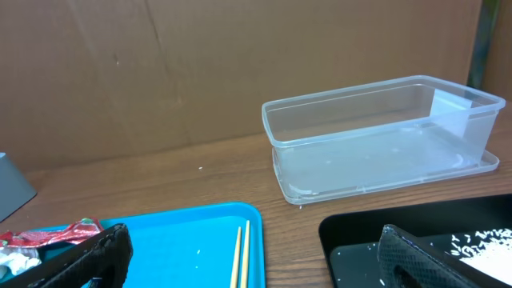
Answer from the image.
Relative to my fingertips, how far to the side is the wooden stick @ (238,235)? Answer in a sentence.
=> I'd say 2.1 centimeters to the left.
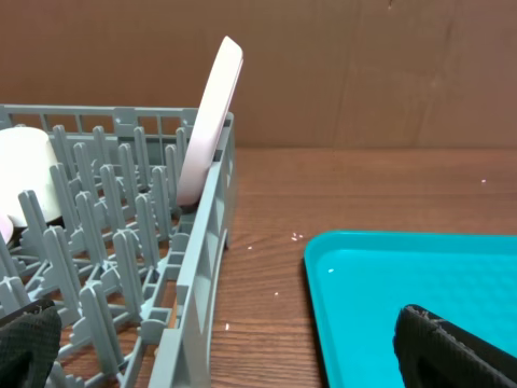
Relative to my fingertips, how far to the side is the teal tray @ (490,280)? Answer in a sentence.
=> I'd say 25.3 centimeters to the right.
